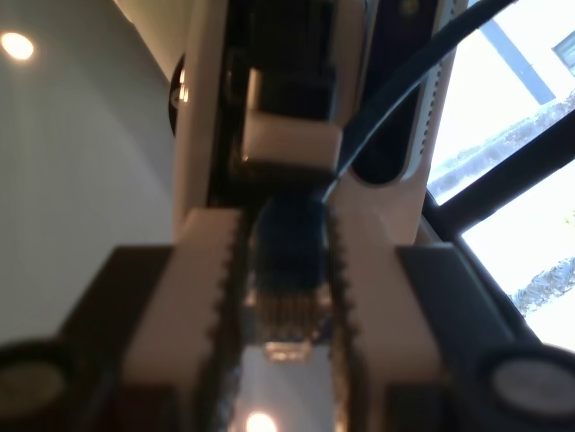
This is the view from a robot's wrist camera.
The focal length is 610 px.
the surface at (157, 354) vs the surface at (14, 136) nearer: surface at (157, 354)
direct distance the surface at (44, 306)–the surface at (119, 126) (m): 0.78
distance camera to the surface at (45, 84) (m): 2.33
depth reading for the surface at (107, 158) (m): 2.47
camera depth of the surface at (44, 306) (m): 2.23
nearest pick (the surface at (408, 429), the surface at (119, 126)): surface at (408, 429)
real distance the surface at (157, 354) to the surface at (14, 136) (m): 2.37
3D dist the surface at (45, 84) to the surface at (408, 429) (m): 2.50
